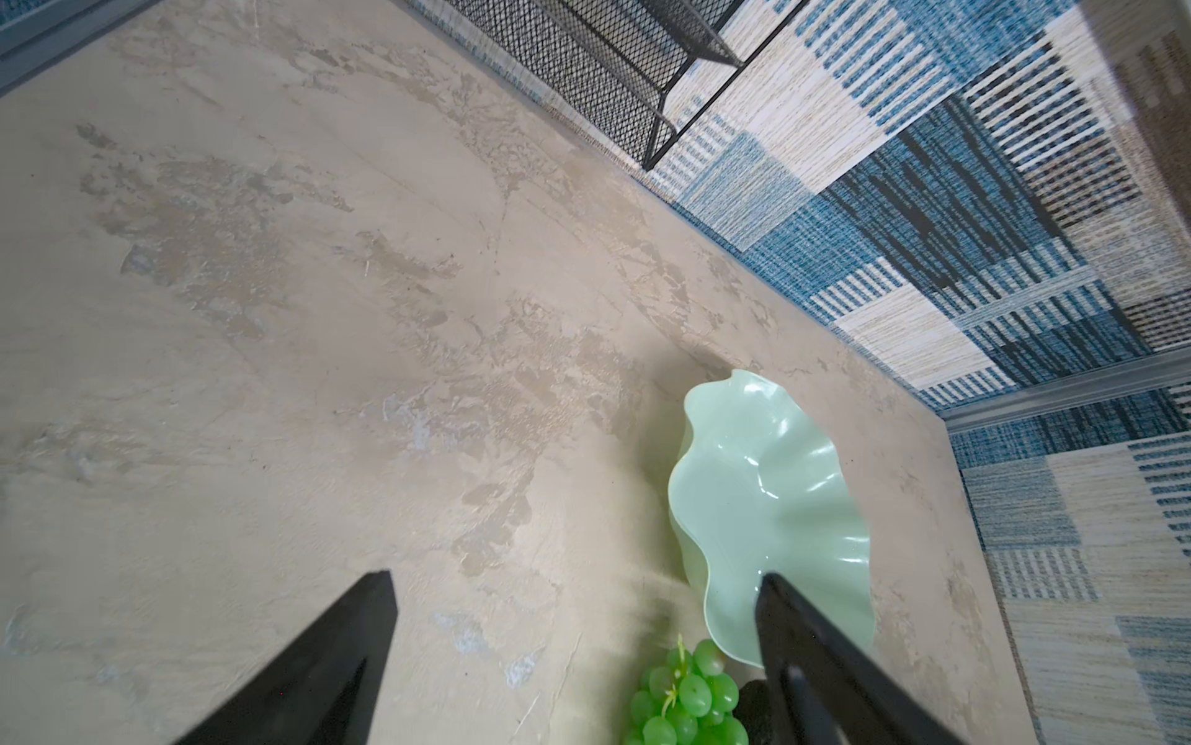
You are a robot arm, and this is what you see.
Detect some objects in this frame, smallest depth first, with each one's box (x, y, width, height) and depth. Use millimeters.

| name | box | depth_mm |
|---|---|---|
| green grape bunch | [622, 634, 126, 111] | 242 |
| light green wavy bowl | [668, 370, 207, 297] | 403 |

